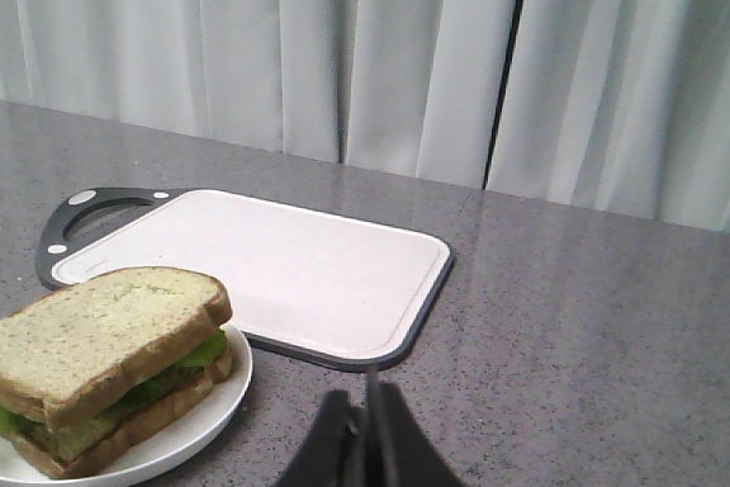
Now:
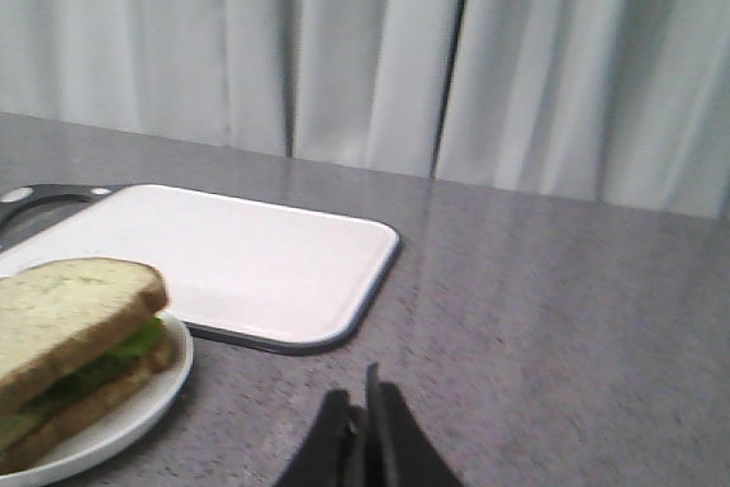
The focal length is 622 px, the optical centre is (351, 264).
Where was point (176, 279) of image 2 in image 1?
[235, 289]
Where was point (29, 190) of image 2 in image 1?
[94, 193]
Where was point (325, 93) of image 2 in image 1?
[379, 102]
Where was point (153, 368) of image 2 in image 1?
[216, 378]
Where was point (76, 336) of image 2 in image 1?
[148, 346]
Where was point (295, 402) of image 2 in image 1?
hidden
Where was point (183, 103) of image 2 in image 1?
[239, 108]
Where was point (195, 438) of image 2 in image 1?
[256, 451]
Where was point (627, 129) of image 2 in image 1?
[690, 149]
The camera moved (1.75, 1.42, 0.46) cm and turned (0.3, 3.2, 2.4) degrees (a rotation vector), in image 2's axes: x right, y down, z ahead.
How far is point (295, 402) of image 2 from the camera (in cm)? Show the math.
In image 1: hidden, so can't triangulate
Depth by eye ≈ 38.7 cm
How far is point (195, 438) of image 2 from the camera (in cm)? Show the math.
In image 1: (256, 451)
Lens distortion: small
With the camera's turn undone = (256, 451) rotated by (-0.3, -3.2, -2.4) degrees = (228, 461)
Disparity in x = 228 - 195 = 33 px
Pixels from centre = 228 - 351 = -123 px
Depth = (focal length · move right - pixels from centre · move ahead) / disparity = (622 · 1.75 - (-123) · 0.46) / 33 = (1088.5 - (-56.58)) / 33 = 1145.08 / 33 = 34.7 cm
